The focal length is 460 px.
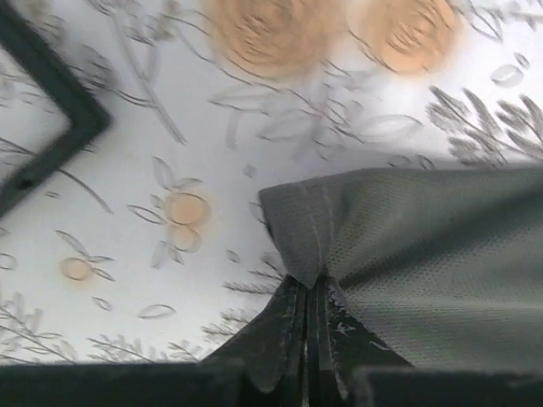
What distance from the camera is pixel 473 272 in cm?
14.8

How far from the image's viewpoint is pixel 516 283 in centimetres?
15.0

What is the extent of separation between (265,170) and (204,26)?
0.045 m

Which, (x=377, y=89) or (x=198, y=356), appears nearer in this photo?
(x=377, y=89)

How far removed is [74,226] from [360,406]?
14.1 cm

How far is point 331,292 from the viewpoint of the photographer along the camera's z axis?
12.0 centimetres

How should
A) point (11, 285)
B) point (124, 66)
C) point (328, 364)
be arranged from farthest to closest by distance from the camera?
point (11, 285)
point (124, 66)
point (328, 364)

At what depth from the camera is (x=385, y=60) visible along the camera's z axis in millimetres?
138

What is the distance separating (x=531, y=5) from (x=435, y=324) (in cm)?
10.6

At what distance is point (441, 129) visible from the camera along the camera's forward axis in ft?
0.469

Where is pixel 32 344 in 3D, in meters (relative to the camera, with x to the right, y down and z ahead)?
(-0.082, 0.049, 0.166)

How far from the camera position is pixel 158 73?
14.0 centimetres

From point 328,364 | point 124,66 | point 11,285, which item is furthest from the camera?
point 11,285

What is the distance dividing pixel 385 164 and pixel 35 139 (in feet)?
0.348

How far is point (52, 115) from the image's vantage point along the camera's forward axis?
0.143m

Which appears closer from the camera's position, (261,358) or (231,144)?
(261,358)

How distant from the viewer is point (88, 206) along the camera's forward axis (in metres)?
0.152

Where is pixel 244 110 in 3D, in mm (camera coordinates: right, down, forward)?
(-8, -28, 143)

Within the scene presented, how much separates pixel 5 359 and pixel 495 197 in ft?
0.576

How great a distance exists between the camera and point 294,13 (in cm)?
13.5

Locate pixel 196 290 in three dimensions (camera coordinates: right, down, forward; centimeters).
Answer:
(-2.5, 3.0, 16.0)

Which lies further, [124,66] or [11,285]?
[11,285]
